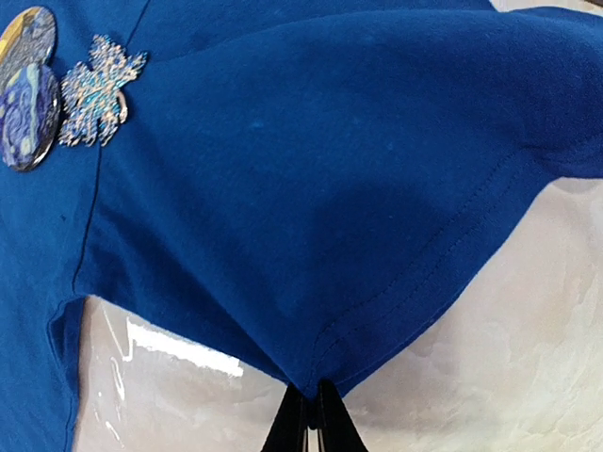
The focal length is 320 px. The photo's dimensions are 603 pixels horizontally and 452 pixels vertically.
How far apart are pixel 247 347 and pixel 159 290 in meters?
0.034

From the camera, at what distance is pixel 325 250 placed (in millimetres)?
93

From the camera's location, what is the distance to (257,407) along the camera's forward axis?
3.84 inches

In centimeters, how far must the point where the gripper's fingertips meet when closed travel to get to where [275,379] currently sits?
1.1

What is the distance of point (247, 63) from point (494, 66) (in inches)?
3.05

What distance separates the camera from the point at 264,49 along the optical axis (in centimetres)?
8.7

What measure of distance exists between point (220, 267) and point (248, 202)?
2.1 centimetres

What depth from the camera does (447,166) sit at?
8.9 centimetres

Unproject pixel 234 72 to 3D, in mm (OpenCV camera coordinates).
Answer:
(-21, -46, 88)

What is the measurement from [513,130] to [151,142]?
117 mm

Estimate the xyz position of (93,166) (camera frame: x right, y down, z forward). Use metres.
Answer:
(-0.073, -0.021, 0.094)

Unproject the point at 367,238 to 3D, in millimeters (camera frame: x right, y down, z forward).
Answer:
(19, 4, 92)

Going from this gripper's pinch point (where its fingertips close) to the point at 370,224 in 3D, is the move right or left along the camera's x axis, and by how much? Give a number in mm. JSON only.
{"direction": "right", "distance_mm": 18}

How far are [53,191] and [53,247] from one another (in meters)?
0.021

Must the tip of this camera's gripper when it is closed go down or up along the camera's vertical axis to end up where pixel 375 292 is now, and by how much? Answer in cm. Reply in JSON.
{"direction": "up", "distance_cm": 3.3}

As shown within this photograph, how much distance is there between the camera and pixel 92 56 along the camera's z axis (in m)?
0.089

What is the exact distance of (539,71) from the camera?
7.9 cm

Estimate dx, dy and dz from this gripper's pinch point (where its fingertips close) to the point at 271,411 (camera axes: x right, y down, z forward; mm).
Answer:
(-12, 11, 4)

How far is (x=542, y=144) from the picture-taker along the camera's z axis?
8.6cm

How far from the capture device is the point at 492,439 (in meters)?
0.095

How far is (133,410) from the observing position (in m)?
0.100

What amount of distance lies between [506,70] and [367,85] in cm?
4.7
